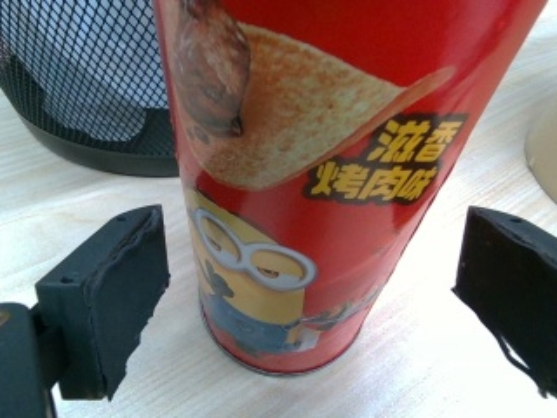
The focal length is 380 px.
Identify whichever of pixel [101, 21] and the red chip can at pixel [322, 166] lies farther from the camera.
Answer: pixel [101, 21]
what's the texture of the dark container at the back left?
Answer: Open mesh
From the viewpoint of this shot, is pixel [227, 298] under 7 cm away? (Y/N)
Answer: N
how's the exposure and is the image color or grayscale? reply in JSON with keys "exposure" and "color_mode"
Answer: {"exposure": "bright, with some washed-out areas on the table", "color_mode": "color"}
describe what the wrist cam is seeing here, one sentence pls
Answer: A red cylindrical can with a chip picture, yellow Chinese text and a cartoon character stands on a light wood-look surface between two black gripper fingers, with a black mesh container behind it.
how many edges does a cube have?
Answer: 12 edges
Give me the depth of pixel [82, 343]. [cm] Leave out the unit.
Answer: 6.5
